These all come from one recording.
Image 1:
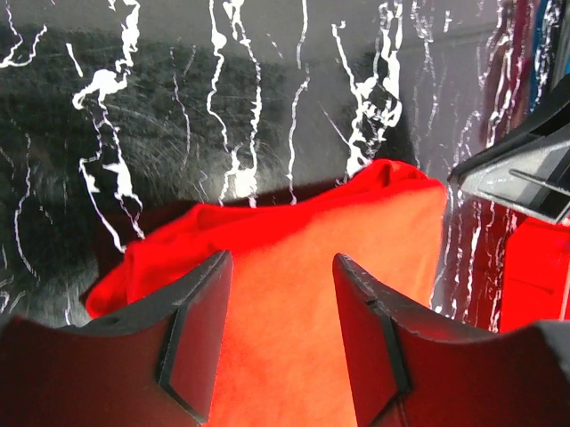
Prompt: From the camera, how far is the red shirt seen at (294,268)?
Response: The camera is 18.2 cm from the red shirt seen at (294,268).

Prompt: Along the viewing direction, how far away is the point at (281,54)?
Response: I'd estimate 18.8 cm.

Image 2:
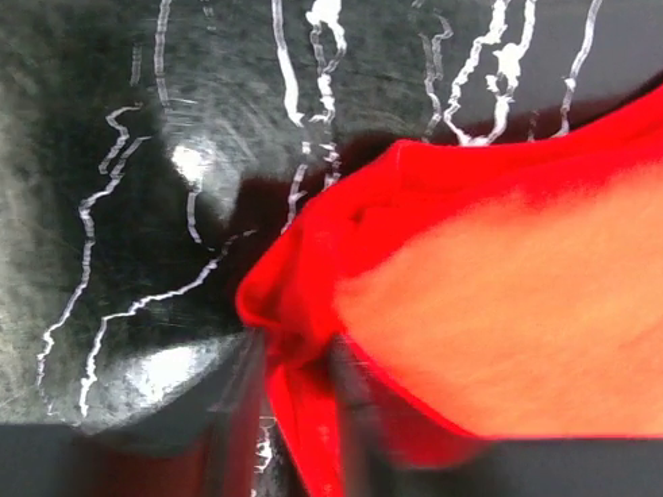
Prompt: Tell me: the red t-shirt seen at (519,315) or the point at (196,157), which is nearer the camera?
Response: The point at (196,157) is closer to the camera.

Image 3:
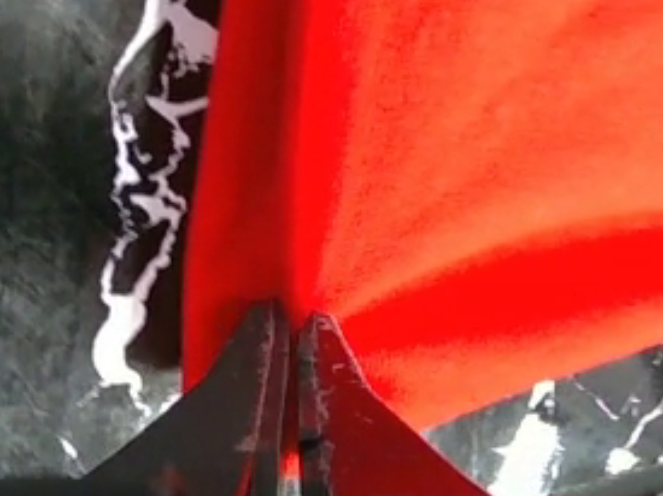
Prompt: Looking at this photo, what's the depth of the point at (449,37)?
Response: Maybe 16.8 cm.

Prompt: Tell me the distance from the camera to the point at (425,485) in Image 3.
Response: Approximately 8.2 cm.

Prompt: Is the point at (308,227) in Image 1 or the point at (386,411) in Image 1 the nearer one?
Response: Should be the point at (386,411) in Image 1.

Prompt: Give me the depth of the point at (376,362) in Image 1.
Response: I'd say 8.5 cm.

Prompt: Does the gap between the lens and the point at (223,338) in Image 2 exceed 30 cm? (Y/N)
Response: N

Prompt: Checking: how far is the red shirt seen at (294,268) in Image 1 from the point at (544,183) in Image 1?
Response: Looks like 19.6 cm.

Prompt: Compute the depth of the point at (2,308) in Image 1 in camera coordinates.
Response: Depth: 13.1 cm.

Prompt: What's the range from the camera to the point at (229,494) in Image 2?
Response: Estimated at 8.3 cm.

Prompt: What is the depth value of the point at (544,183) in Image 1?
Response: I'd say 24.3 cm.

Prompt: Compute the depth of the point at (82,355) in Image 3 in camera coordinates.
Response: It's 16.3 cm away.

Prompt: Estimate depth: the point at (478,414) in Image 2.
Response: The depth is 20.4 cm.

